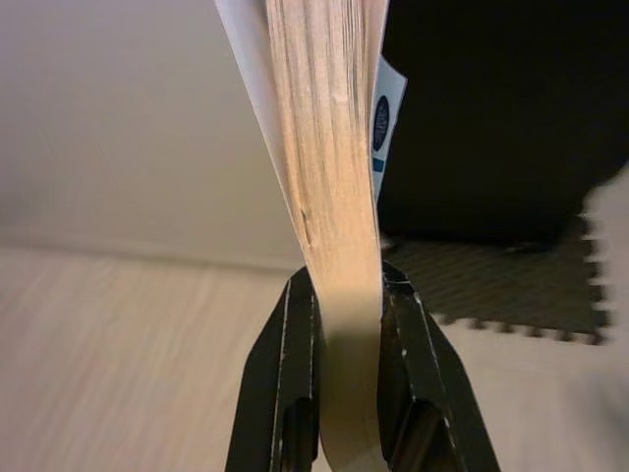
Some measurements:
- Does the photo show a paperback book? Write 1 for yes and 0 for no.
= 1
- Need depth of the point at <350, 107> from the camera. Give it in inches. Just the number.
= 3.2
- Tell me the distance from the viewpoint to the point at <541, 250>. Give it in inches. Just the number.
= 36.4
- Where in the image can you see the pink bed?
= Can't see any pink bed.
